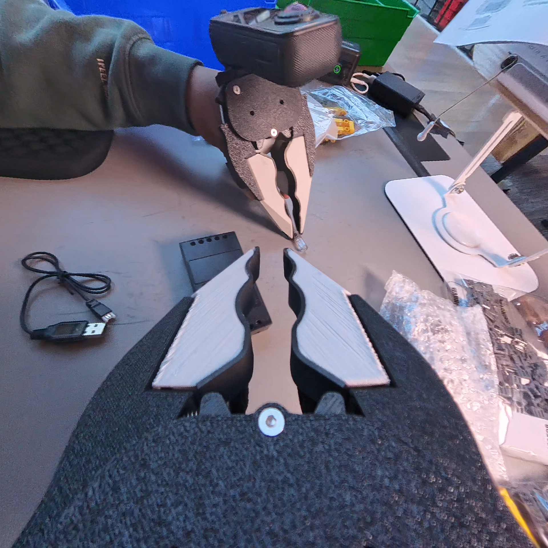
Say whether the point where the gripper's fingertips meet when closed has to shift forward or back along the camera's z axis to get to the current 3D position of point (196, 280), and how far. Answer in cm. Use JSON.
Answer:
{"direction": "forward", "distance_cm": 5.5}

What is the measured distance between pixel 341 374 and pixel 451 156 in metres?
0.575

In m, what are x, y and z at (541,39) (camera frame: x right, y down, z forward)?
(0.195, -0.171, 0.168)

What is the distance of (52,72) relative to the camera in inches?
8.42

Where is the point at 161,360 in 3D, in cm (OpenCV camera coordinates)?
(-3.4, 2.6, 6.9)

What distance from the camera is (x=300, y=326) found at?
0.081 m

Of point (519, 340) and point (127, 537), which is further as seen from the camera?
point (519, 340)

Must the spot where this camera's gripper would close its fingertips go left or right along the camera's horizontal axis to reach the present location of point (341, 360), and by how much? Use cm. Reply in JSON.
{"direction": "right", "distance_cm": 2.0}

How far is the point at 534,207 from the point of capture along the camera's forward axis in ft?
5.845

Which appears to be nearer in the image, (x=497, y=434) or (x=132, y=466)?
(x=132, y=466)

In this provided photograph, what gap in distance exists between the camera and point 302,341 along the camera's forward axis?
0.076 m

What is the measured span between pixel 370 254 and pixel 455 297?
0.114 meters

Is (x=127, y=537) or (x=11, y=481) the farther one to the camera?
(x=11, y=481)

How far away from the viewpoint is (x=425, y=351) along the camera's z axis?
20.9 cm

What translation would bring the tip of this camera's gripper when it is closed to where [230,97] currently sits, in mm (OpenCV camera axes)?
(-35, -127, 32)

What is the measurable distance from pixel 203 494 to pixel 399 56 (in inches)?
150.35

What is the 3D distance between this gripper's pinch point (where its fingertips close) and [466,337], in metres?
0.213

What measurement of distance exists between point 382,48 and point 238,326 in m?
0.757

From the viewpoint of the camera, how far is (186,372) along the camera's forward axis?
66 mm

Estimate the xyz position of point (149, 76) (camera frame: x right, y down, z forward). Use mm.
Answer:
(-116, -184, 214)

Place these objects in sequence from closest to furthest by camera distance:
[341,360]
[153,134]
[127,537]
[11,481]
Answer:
[127,537], [341,360], [11,481], [153,134]

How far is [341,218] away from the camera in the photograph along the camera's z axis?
1.035 feet

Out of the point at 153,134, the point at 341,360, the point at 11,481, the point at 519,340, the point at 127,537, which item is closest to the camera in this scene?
the point at 127,537

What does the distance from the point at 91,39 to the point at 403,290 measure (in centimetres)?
38.6

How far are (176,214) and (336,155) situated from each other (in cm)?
27.3

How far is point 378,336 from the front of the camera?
0.078m

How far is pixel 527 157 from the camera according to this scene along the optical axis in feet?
4.683
